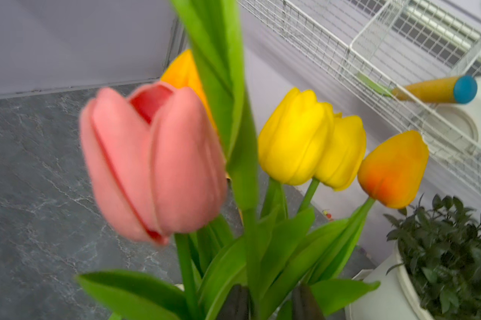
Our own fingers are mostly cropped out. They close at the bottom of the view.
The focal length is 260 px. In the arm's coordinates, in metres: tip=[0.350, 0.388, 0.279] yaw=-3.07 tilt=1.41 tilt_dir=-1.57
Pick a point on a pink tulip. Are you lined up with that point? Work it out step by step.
Pink tulip: at (153, 163)
Where the gripper would land if it went straight down: below the image
Offset right in the image ≈ -0.050 m
Offset up in the image ≈ 0.001 m
Image right, in the arm's axes = (cos(yaw), sin(yaw)) = (cos(-3.07), sin(-3.07)) = (-0.997, -0.072)
Image up, in the arm's axes = (-sin(yaw), cos(yaw)) = (0.072, -0.997)
Move = offset right × image right + offset up × image up = -0.050 × (-0.997, -0.072) + 0.001 × (0.072, -0.997) = (0.050, 0.003) m
New position = tip + move = (0.350, 0.388) + (0.050, 0.003) = (0.400, 0.391) m
Distance to move = √(0.050² + 0.003²) = 0.050 m
Lined up (within 0.02 m)? 0.050 ≥ 0.02, so no
